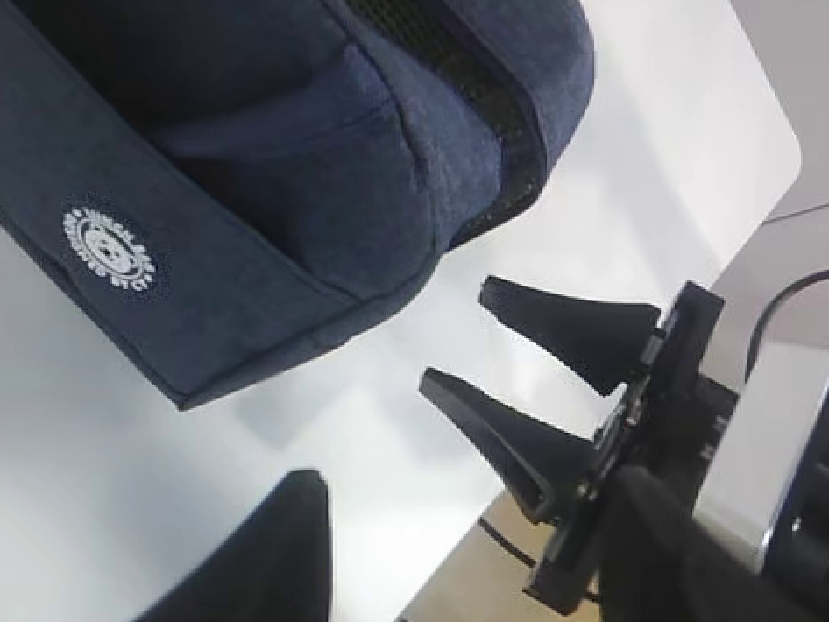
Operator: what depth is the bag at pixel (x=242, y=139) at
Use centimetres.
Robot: 23.5
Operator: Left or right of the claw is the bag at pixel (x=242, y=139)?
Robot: left
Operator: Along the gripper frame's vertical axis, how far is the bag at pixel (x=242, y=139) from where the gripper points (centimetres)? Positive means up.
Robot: 3.3
